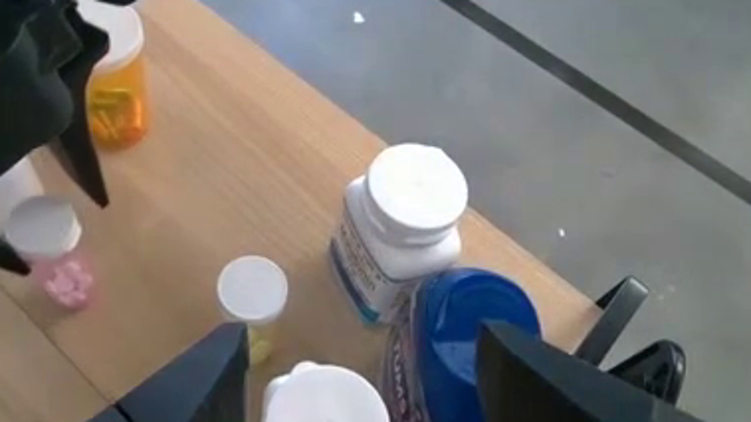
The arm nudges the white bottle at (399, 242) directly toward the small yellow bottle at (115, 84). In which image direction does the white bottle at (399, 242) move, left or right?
Left.
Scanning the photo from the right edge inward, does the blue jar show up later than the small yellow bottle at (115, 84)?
No.
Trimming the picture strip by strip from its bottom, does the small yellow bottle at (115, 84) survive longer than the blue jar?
Yes.
